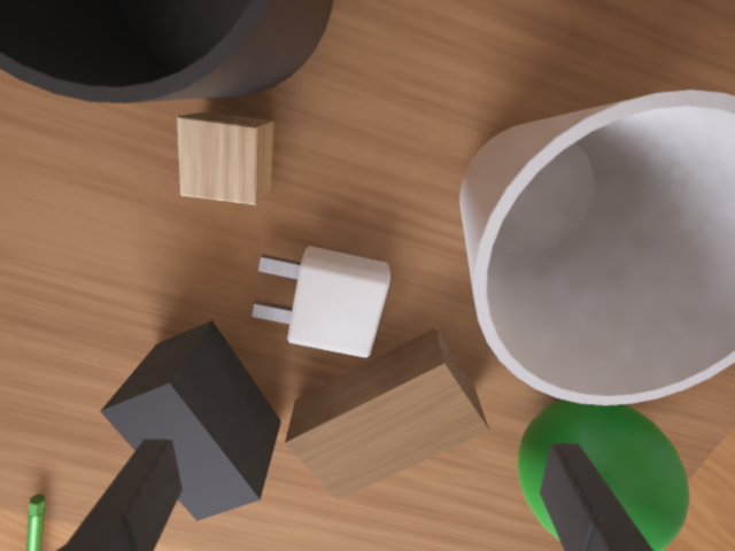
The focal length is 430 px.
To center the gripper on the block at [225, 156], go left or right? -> Left.
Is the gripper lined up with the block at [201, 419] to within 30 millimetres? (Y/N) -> N.
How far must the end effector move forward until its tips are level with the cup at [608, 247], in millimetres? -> 73 millimetres.
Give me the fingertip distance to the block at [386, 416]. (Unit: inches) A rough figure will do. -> 3 inches.
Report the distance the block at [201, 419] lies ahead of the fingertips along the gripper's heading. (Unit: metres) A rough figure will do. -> 0.05 metres.
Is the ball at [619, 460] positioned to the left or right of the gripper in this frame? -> Right.
